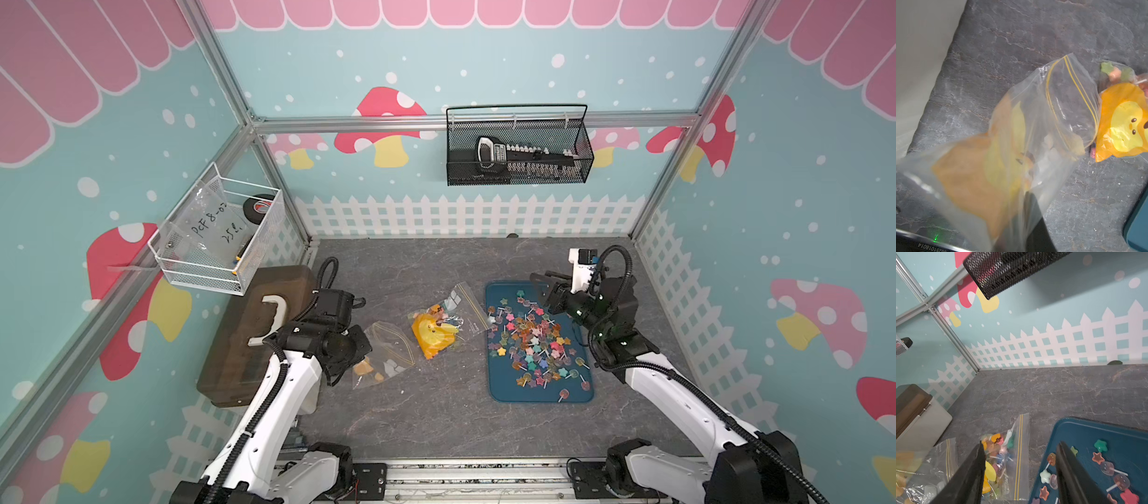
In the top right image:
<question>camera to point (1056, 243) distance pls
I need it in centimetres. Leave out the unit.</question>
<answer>28</answer>
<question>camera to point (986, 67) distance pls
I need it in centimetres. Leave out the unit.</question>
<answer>21</answer>
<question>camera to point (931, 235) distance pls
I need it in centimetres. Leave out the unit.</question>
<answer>24</answer>
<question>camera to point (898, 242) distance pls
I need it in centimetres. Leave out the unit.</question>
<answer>24</answer>
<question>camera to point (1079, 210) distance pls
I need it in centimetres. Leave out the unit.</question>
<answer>28</answer>
